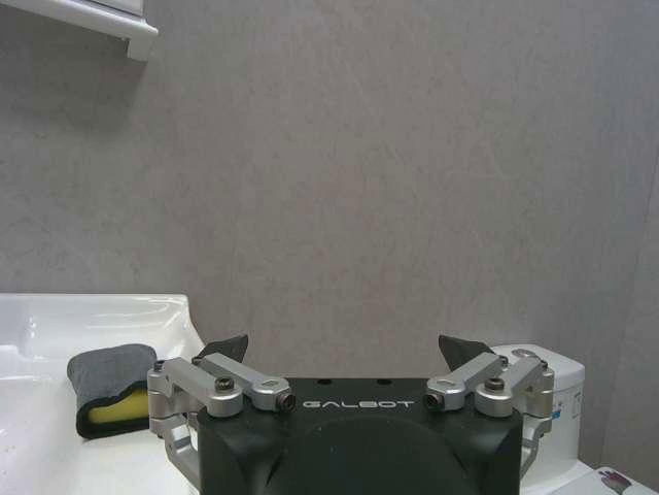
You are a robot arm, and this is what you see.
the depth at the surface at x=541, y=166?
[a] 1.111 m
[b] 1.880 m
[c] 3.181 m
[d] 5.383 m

a

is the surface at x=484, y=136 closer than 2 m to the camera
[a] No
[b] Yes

b

